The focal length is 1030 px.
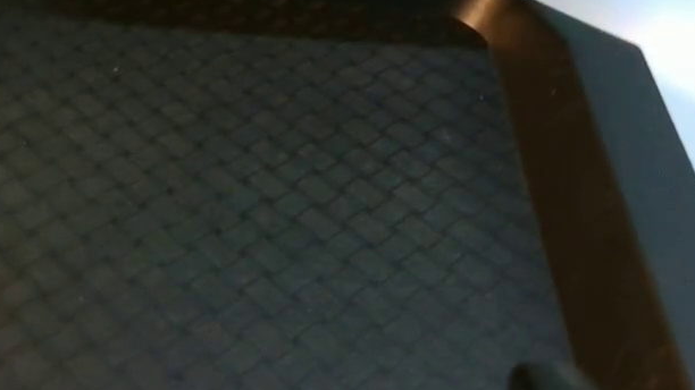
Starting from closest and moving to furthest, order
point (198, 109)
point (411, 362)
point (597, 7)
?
point (411, 362) < point (198, 109) < point (597, 7)

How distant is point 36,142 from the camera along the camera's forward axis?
0.308 meters

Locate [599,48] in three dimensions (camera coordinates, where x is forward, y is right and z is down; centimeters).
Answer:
(34.1, 8.2, -4.8)

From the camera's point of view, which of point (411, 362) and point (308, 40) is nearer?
point (411, 362)

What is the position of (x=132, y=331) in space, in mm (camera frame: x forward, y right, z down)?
(262, -55, 35)

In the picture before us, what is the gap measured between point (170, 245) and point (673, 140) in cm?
15.1

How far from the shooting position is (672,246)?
0.918ft

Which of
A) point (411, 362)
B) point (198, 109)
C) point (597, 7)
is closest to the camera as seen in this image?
point (411, 362)

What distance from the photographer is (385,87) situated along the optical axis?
346 mm

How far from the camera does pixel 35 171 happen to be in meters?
0.299

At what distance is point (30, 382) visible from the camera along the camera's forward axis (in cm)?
24.8

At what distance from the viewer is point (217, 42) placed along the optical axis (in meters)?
0.353

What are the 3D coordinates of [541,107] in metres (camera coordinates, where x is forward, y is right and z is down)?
(0.334, 0.062, -0.028)

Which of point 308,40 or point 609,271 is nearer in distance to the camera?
point 609,271

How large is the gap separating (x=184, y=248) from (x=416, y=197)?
0.072 meters

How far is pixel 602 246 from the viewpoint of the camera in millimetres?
287

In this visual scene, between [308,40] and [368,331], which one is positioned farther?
[308,40]

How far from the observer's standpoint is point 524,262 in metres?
0.295

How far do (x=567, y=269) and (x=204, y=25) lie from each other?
0.153 metres

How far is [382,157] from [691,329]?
0.106m

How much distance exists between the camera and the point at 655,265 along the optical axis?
0.273m

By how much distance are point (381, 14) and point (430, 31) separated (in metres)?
0.020
